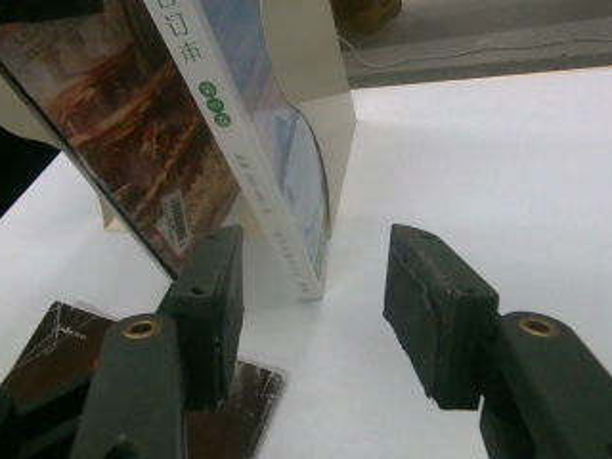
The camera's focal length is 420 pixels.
Q: what is distance of the leaning book at column 152, row 144 to the camera
Report lengths in cm.
A: Around 25.3 centimetres
Q: How far is the spot at column 576, row 272 from where the picture was taken (cm)?
A: Around 23.7 centimetres
Q: Length of the straight line joining the leaning book at column 152, row 144 and the spot at column 308, row 136 (cm)?
A: Around 9.8 centimetres
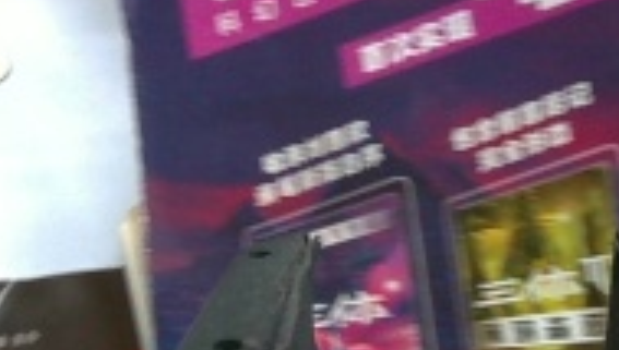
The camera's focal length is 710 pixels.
Q: what is distance of the spot at column 469, row 210 to the camera
Report lengths in cm.
A: Around 15.7 centimetres
Q: How far is the cover at column 564, row 171 from where the picture was taken (cm)?
A: Around 14.9 centimetres
Q: Length of the straight line joining the spot at column 158, row 210 and the cover at column 564, row 171 (cm)?
A: Around 10.0 centimetres
